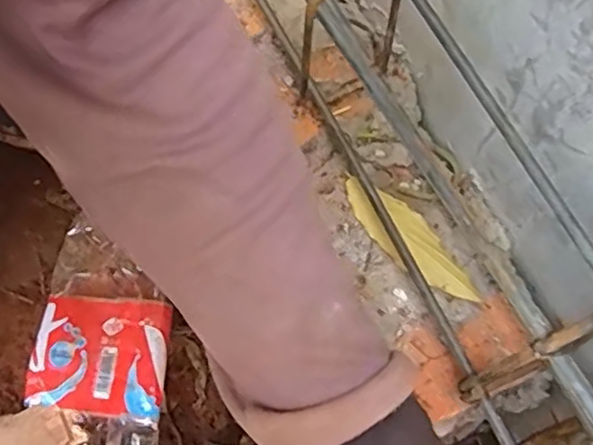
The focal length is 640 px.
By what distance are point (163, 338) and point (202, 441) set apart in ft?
0.332

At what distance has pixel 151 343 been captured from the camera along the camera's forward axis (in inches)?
15.57

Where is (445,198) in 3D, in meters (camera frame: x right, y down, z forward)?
(0.101, -0.016, 0.440)

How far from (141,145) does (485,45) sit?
21.7 centimetres

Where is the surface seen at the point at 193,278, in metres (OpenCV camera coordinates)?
(-0.043, 0.024, 0.265)

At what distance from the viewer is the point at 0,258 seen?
1.583 feet

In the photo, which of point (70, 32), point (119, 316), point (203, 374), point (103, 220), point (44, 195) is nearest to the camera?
point (70, 32)

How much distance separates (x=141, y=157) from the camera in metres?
0.253

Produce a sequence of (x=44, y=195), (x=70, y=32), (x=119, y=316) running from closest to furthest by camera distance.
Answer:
(x=70, y=32)
(x=119, y=316)
(x=44, y=195)

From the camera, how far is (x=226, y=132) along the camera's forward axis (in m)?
0.251

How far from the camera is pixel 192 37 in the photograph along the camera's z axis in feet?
0.808

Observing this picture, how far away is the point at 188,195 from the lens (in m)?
0.255

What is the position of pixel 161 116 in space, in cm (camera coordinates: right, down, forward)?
(-5.3, -4.1, 24.8)

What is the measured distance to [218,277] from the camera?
0.856 feet

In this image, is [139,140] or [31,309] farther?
[31,309]

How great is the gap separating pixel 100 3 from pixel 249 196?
91 millimetres

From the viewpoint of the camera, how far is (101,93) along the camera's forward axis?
24.9cm

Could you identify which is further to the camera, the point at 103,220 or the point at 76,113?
the point at 103,220

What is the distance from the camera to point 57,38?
245mm

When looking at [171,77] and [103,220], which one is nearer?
[171,77]

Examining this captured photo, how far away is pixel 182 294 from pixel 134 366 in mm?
139

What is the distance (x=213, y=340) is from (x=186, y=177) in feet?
0.243

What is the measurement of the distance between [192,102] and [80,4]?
5.3cm
